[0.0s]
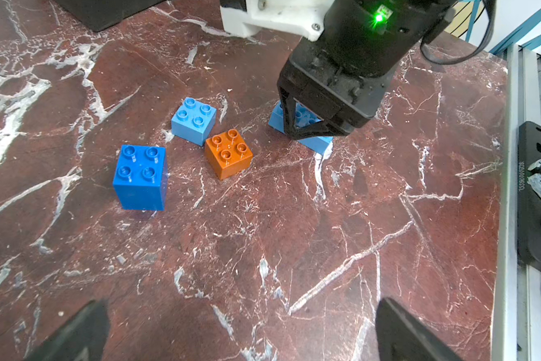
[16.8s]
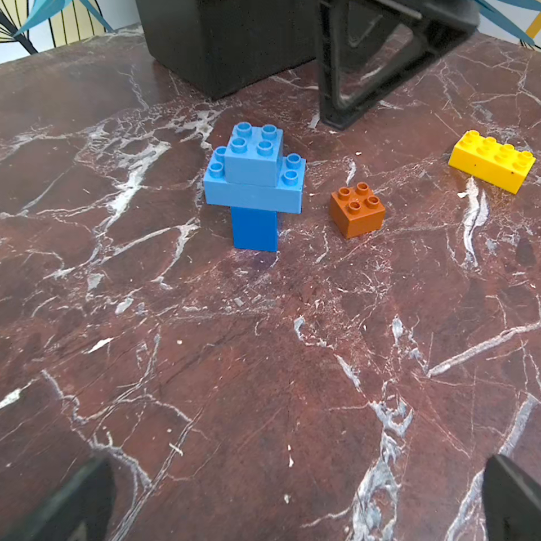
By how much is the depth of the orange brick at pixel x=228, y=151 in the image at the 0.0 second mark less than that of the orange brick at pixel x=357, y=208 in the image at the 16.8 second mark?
1.8 inches

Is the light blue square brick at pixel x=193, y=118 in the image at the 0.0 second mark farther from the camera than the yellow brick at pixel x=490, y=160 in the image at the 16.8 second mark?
no

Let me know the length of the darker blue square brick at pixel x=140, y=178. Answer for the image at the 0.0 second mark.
around 1.9 inches

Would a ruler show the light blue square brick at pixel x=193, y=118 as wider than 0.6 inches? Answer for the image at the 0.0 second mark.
yes

